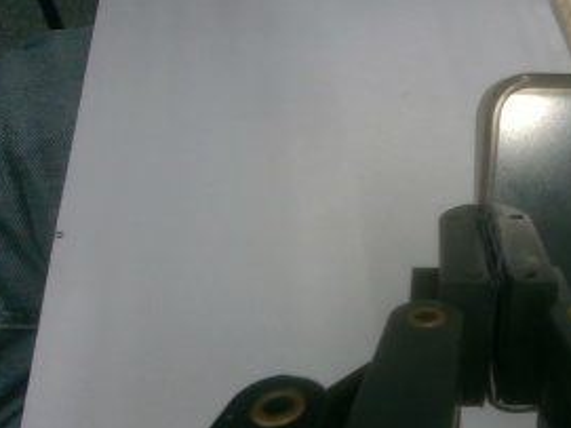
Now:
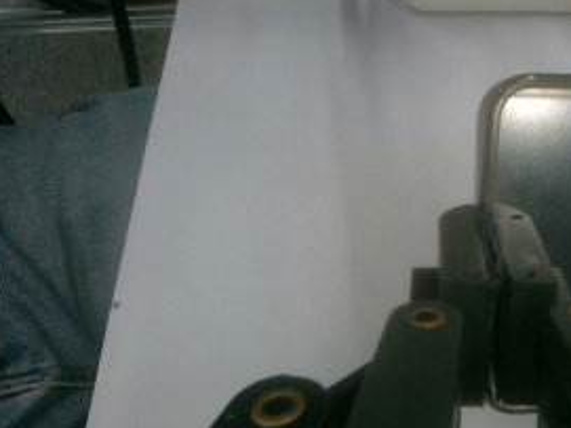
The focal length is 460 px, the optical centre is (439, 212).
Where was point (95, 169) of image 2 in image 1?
[45, 104]
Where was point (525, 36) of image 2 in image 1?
out of view
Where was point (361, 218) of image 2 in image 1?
[317, 136]
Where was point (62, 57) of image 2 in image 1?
[27, 15]
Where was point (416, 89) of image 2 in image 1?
[376, 7]
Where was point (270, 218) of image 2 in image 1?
[222, 138]
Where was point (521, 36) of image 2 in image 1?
out of view
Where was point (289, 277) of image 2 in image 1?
[242, 196]
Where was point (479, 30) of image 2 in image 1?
out of view
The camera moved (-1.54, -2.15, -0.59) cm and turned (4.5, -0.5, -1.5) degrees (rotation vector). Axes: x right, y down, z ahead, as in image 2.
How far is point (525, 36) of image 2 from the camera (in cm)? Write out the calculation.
Same point in image 1: out of view, so can't triangulate
Depth by eye ≈ 28.3 cm
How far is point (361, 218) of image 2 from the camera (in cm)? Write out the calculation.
Same point in image 1: (317, 136)
Lens distortion: small
Without the rotation = (317, 136) rotated by (-4.5, 0.5, 1.5) degrees = (324, 170)
Shift in y = 170 - 218 = -48 px
Pixels from centre = 170 - 212 = -42 px
Depth = (focal length · move down - pixels from centre · move ahead) / shift = (460 · (-2.15) - (-42) · (-0.59)) / (-48) = (-989 - 24.78) / (-48) = -1013.78 / (-48) = 21.1 cm
